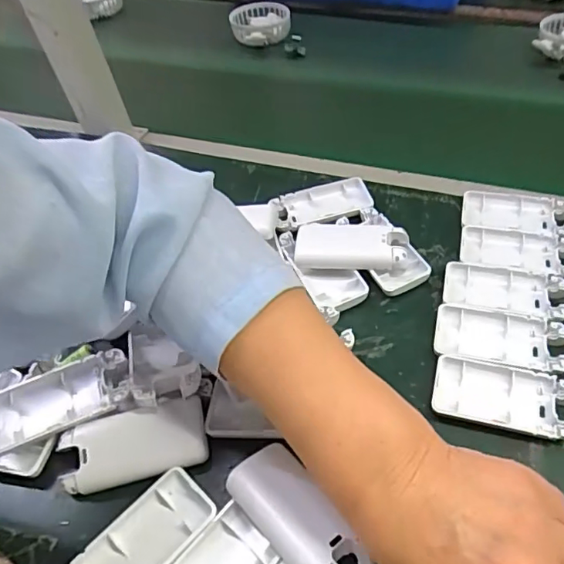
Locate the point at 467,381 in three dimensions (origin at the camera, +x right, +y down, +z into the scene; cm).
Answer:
(13.3, 7.0, 35.8)

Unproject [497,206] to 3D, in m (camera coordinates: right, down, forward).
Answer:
(0.201, -0.071, 0.458)

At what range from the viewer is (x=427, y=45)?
0.80 meters

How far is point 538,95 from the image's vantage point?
24.24 inches

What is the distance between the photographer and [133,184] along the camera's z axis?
273mm

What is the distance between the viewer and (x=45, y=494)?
14.31 inches

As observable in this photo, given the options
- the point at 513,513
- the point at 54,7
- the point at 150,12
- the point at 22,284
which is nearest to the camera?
the point at 513,513

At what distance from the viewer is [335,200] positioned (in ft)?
1.64

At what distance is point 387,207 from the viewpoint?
0.48 m

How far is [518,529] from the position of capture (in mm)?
224

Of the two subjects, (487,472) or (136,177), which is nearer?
(487,472)

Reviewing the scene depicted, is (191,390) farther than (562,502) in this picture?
Yes

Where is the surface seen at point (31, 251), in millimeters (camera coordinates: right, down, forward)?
(-117, -15, 258)

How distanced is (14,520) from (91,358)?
0.11 meters

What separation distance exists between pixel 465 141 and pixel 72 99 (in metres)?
0.49

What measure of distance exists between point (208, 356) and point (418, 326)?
189 mm

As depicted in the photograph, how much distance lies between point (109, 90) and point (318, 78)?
0.27 meters

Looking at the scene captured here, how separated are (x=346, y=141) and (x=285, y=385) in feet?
1.80

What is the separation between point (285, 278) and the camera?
0.28m

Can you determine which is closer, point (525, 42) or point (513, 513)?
point (513, 513)

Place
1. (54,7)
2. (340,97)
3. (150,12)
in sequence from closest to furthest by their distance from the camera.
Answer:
(54,7), (340,97), (150,12)

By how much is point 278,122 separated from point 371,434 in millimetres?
540

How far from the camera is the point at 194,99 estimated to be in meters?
0.74
